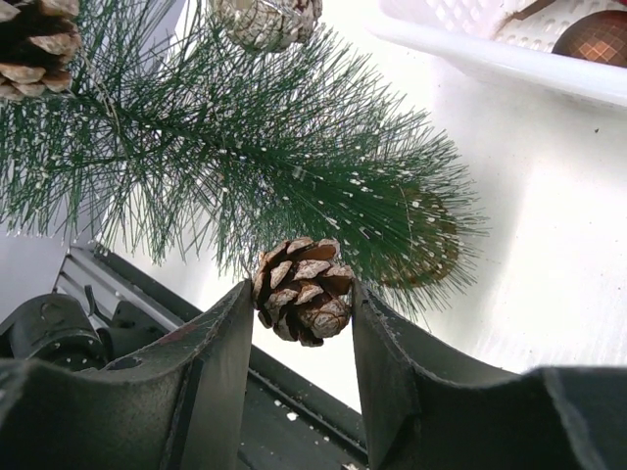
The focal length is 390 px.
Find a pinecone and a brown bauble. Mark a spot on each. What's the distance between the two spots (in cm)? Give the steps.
Pinecone: at (301, 283), depth ≈ 13.5 cm
Brown bauble: at (598, 38), depth ≈ 20.6 cm
Offset across the image ≈ 20.1 cm
Depth offset = 20.6 − 13.5 = 7.1 cm
Distance = √(offset across the image² + depth offset²) = √(20.1² + 7.1²) = 21.3 cm
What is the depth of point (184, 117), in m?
0.159
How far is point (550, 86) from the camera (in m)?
0.167
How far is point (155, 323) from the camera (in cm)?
44.4
